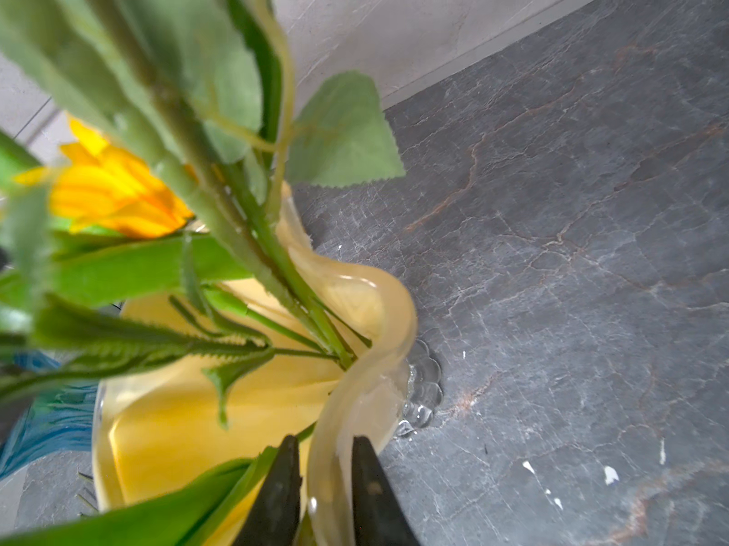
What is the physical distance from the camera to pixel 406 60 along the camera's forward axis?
36.5cm

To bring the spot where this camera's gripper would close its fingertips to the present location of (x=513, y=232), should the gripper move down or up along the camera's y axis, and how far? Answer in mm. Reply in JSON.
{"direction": "up", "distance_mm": 85}

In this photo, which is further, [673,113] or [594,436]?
[673,113]

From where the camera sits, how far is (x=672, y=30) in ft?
0.965

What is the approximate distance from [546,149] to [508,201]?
0.185 ft

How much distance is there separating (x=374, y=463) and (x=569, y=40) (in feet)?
1.345

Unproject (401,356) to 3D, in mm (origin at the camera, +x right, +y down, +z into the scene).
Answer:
(11, 24, 97)

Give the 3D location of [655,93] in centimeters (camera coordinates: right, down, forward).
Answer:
(24.1, -14.0, 28.6)

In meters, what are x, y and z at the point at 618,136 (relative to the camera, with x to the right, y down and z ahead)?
(0.214, -0.109, 0.288)

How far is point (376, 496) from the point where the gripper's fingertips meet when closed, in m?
0.030

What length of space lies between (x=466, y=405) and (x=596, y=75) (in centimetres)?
30.5

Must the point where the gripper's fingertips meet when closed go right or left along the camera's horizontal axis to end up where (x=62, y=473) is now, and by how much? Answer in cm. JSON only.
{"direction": "left", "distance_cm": 51.9}

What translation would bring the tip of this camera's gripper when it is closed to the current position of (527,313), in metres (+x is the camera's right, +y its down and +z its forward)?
(0.147, -0.019, 0.182)

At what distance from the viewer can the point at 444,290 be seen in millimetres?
308

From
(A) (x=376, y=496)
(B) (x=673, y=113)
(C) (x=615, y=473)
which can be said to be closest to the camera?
(A) (x=376, y=496)

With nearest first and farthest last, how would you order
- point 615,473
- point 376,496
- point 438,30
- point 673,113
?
point 376,496 → point 615,473 → point 673,113 → point 438,30

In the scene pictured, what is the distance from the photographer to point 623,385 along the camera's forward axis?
24.2 centimetres

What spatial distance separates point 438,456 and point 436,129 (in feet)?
1.031

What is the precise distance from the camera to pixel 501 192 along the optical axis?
0.313 meters

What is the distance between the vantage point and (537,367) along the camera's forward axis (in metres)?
0.264

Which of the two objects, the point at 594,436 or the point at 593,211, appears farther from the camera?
the point at 593,211

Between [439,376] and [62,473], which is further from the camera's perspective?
[62,473]

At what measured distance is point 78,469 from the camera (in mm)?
460

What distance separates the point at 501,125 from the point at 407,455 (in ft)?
1.035

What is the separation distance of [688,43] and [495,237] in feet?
0.675

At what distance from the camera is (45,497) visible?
47.8cm

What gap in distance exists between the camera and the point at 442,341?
0.971 ft
